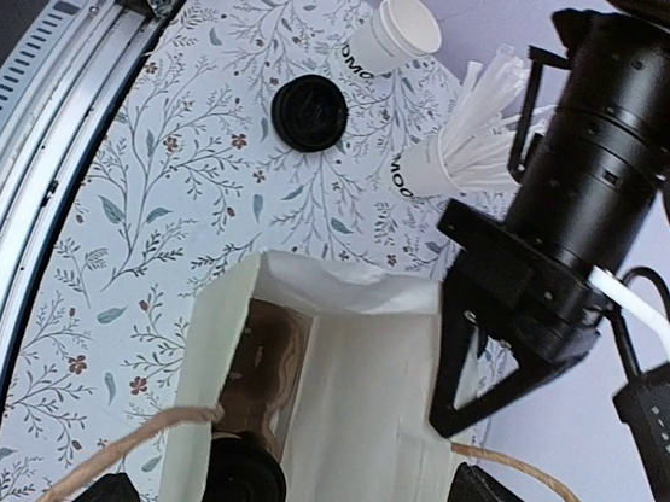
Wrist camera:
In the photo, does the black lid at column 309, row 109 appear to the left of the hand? No
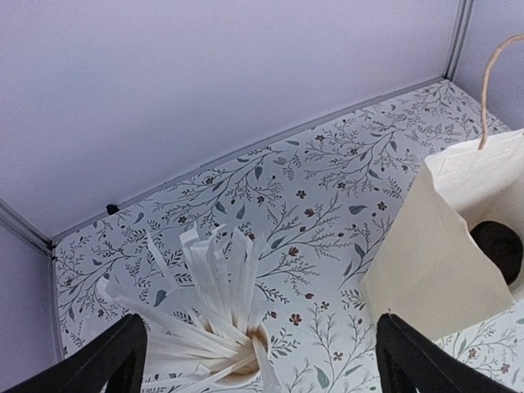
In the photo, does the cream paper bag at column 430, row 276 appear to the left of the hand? No
